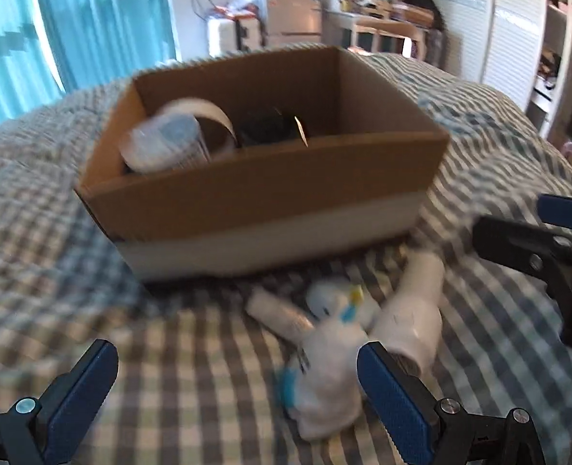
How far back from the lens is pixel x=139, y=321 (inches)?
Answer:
around 6.4 in
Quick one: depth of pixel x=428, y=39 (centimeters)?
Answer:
around 195.2 cm
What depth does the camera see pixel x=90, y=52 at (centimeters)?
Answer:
around 153.8 cm
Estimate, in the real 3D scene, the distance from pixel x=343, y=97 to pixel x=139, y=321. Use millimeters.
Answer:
around 291 mm
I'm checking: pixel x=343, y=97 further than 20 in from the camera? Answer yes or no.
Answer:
no
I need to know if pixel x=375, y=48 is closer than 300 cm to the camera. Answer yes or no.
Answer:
yes
